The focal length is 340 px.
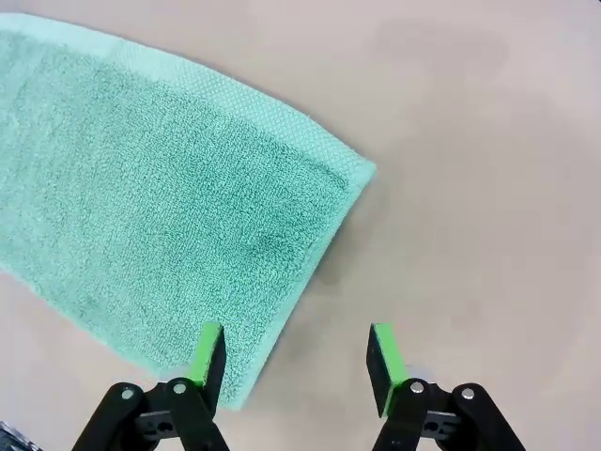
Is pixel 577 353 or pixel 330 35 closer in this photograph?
pixel 330 35

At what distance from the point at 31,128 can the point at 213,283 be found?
0.560 feet

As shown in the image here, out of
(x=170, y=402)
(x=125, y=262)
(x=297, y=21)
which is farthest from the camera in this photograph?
(x=125, y=262)

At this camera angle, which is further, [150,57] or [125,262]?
[125,262]

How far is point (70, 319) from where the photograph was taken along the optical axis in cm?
19.8

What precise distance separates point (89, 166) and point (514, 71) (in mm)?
259

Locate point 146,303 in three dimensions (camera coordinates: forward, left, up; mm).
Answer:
(190, 96, -43)

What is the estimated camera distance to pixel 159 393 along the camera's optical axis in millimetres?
90

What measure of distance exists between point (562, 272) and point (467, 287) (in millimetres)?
76

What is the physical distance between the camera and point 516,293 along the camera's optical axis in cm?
18.0

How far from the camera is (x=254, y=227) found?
0.583 ft

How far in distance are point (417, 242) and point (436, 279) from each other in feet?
0.082

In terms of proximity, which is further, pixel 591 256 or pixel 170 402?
pixel 591 256

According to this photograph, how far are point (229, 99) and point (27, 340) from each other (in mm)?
253

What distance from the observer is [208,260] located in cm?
18.4

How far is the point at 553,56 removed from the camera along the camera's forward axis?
0.150m

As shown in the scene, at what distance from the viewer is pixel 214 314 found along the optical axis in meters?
0.189

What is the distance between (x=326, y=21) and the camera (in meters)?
0.156

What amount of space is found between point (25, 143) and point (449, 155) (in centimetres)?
27.3

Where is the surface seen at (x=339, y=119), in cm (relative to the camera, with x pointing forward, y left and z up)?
(16.6, -1.9, 5.7)

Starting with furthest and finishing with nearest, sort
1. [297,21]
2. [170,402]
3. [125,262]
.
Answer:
1. [125,262]
2. [297,21]
3. [170,402]

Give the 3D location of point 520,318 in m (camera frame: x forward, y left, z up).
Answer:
(0.183, -0.141, -0.056)

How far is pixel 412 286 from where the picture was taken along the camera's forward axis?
0.181 metres
